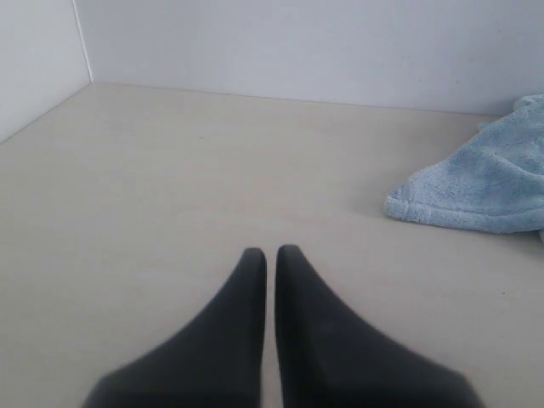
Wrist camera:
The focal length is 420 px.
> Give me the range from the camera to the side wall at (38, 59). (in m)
0.620 m
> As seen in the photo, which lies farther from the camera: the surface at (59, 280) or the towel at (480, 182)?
The towel at (480, 182)
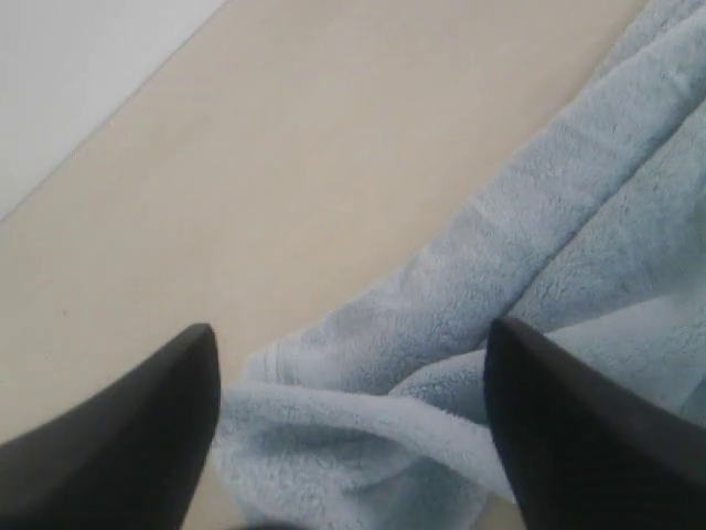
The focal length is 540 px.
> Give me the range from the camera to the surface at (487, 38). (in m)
0.325 m
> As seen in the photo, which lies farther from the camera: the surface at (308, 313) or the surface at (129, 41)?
The surface at (129, 41)
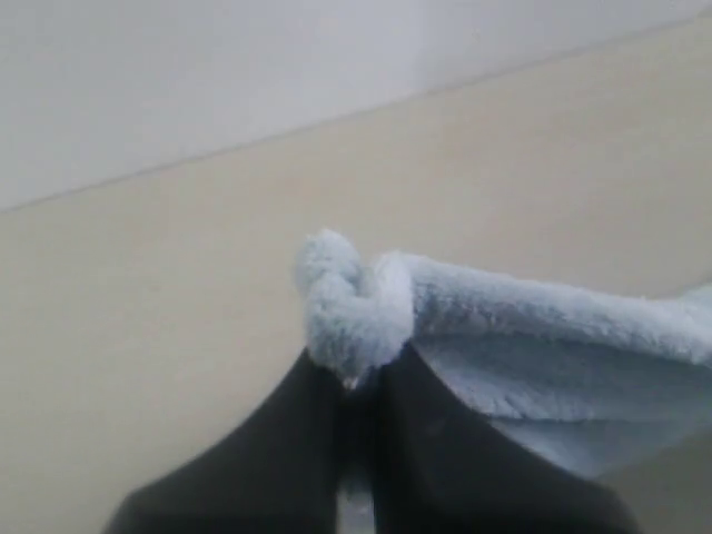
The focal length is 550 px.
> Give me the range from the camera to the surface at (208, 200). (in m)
0.579 m
